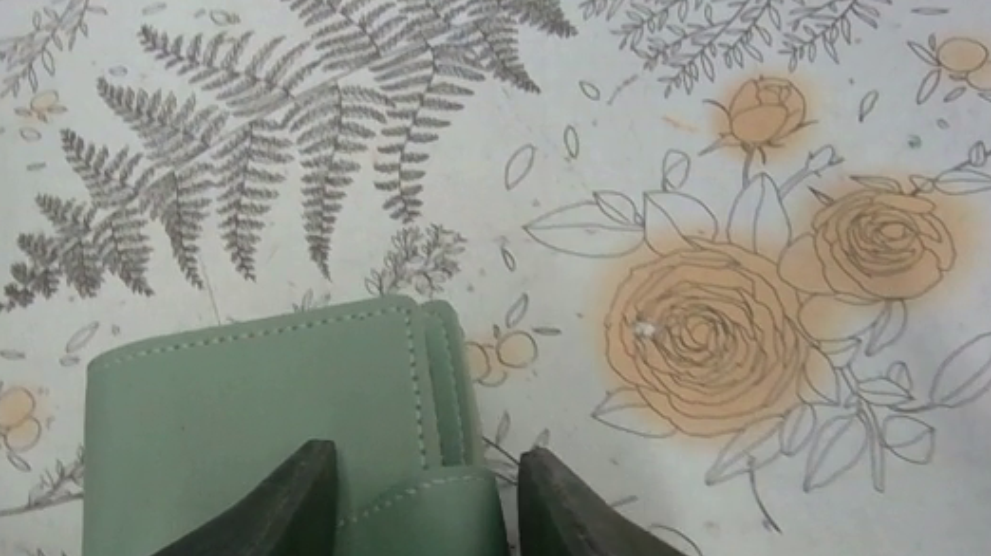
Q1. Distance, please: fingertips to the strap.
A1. 1.9 cm

